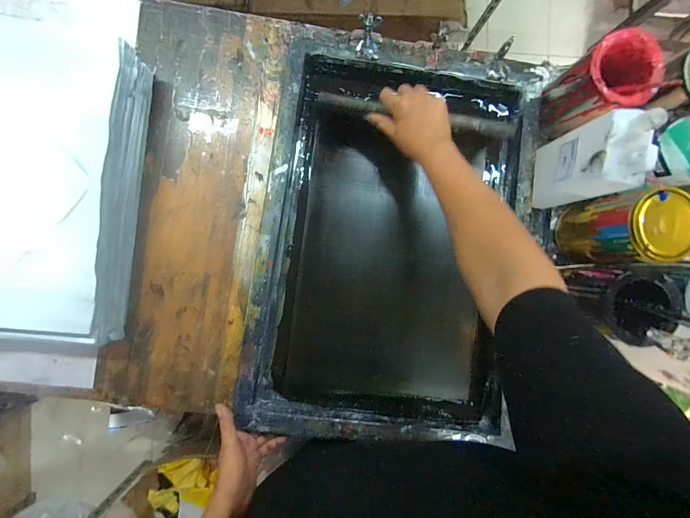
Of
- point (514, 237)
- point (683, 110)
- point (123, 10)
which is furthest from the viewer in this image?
point (123, 10)

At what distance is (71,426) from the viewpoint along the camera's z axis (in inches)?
54.57

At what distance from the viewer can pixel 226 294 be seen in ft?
1.827

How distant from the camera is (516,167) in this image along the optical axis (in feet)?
1.722

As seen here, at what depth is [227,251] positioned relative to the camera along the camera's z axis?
1.827ft

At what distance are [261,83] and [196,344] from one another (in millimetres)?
502

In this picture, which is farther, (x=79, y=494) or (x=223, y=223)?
(x=79, y=494)

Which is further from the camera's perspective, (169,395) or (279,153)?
(169,395)

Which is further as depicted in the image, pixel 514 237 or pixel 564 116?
pixel 564 116

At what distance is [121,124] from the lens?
0.481 m

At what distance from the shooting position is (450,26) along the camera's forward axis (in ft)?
4.480

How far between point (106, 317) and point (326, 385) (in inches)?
15.22

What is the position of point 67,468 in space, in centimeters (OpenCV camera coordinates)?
(-124.9, 94.4, 133.3)

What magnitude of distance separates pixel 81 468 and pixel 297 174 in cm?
177.0

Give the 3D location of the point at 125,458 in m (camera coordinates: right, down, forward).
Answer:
(-1.056, 0.957, 1.421)

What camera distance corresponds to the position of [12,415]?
4.224 ft

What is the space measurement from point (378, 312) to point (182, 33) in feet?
2.072

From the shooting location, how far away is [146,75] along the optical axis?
52.9 cm

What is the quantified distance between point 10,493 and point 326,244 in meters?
1.835

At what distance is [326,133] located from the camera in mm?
541

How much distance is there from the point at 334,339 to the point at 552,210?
1.569ft

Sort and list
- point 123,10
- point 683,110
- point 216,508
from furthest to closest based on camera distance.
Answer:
point 123,10
point 683,110
point 216,508

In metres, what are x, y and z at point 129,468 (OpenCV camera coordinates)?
(-1.029, 1.000, 1.412)
